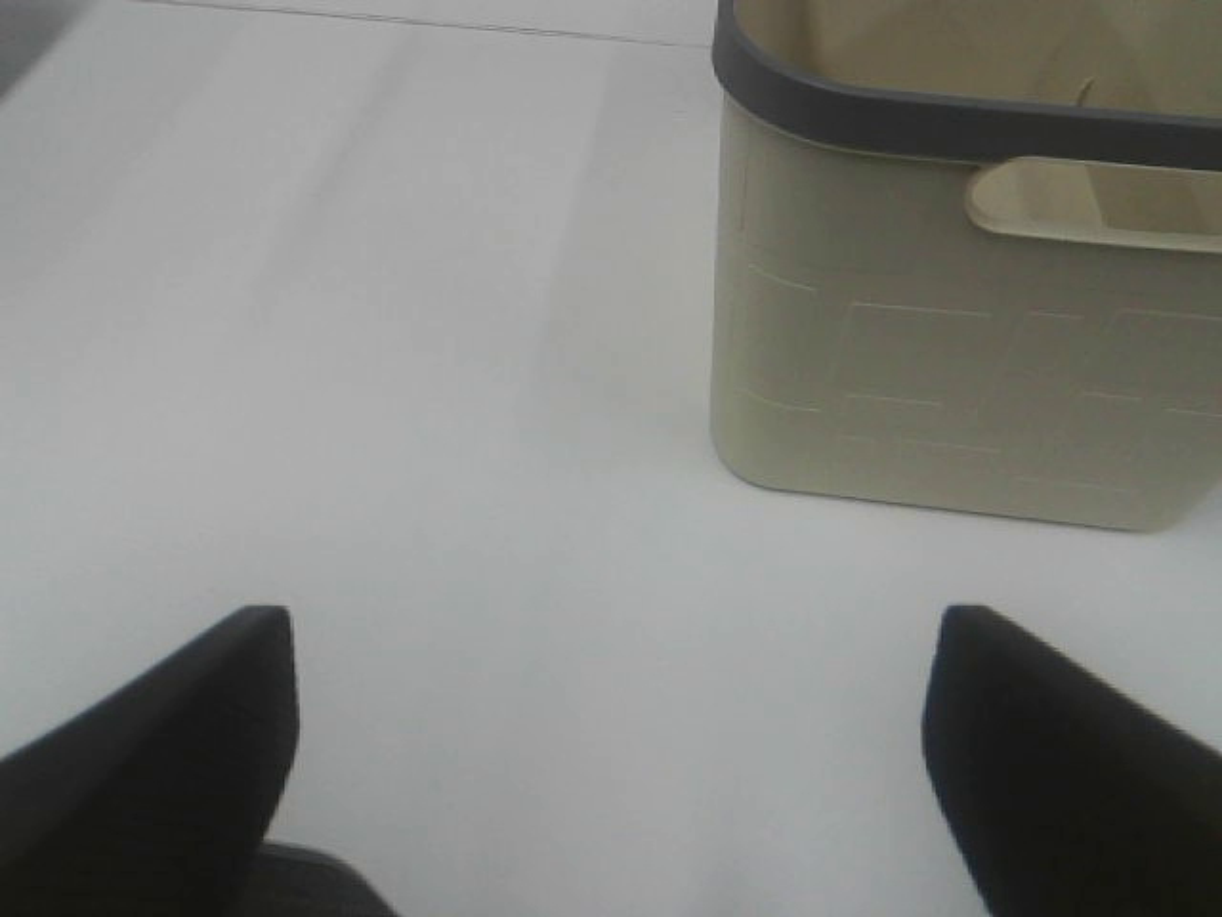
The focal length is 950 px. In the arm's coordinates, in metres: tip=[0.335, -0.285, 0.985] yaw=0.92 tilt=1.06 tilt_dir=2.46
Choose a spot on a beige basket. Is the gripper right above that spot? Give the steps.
Beige basket: at (917, 365)
Where the gripper would land: below the picture
Offset right in the picture ≈ 0.123 m
Offset up in the picture ≈ 0.187 m
Picture right, in the arm's axes = (cos(yaw), sin(yaw)) = (cos(0.92), sin(0.92)) = (0.606, 0.796)
Picture up, in the arm's axes = (-sin(yaw), cos(yaw)) = (-0.796, 0.606)
Move = offset right × picture right + offset up × picture up = 0.123 × (0.606, 0.796) + 0.187 × (-0.796, 0.606) = (-0.074, 0.211) m
Target = tip + move = (0.335, -0.285) + (-0.074, 0.211) = (0.261, -0.074) m
Length of the move = √((-0.074)² + 0.211²) = 0.224 m
Lined up (within 0.02 m)? 0.224 ≥ 0.02, so no
